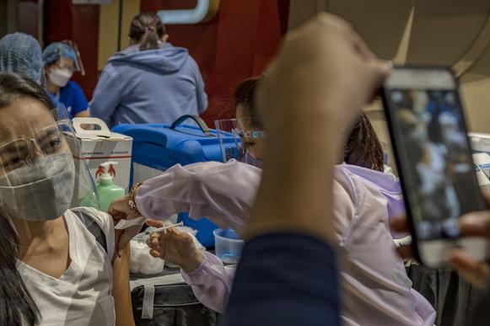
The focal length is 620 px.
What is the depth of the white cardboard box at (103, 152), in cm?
208.0
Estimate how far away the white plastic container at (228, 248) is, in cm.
200.4
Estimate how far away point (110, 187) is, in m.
1.948
